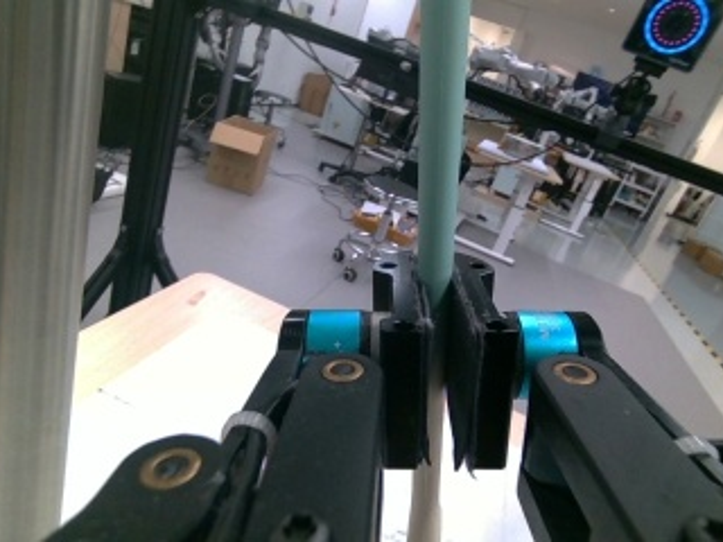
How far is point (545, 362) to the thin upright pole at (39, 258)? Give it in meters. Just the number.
0.11
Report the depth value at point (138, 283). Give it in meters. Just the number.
1.38
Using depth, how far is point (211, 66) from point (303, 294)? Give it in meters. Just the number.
2.14
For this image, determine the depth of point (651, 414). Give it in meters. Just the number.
0.06
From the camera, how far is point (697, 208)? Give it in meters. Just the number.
5.56
